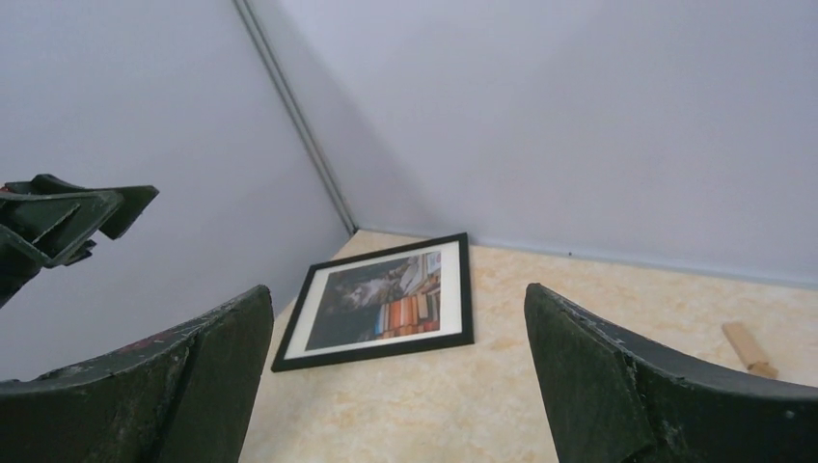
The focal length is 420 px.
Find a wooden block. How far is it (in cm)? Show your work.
Position in the image: (742, 341)
Endpoints: (729, 323), (757, 362)
Apparent size = √((757 - 729)² + (362 - 323)²) = 48 px
Physical size ≈ 7.0 cm
Depth = focal length × physical size / apparent size = 420 × 7.0 / 48 = 61.2 cm
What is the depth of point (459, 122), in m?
0.861
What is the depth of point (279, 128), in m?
1.054
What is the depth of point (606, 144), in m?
0.726
